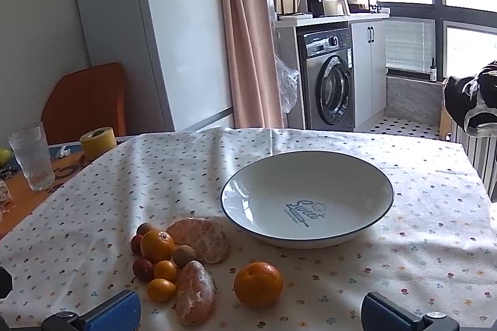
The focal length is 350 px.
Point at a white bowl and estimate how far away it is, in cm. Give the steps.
Pixel: (291, 199)
Edge pixels: (221, 199), (393, 199)
Size in pixels = 393 - 221 = 172 px
True size ≈ 20.2 cm
Distance from the camera = focal length · true size / size in pixels = 350 · 20.2 / 172 = 41.1 cm
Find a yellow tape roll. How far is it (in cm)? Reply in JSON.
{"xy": [96, 142], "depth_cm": 69.7}
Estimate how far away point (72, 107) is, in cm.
127.0
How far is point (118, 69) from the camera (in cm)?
121.3
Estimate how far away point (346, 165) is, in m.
0.461
